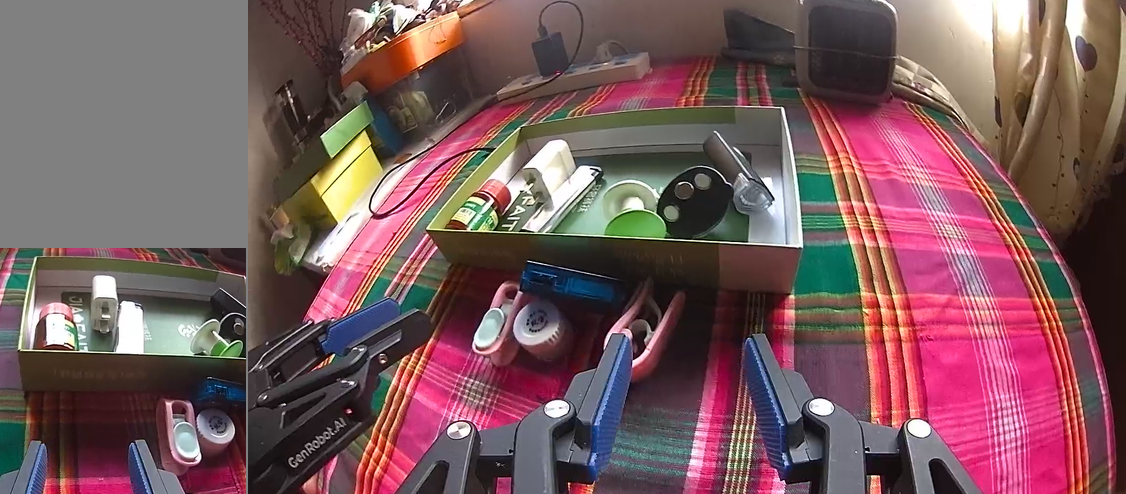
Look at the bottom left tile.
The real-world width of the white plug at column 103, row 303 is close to 2.2 centimeters.
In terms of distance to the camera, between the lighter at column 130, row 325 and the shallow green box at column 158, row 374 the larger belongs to the lighter.
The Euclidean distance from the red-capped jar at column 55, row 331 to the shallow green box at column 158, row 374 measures 7.1 centimeters.
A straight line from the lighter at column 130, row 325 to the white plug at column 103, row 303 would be 3.0 centimeters long.
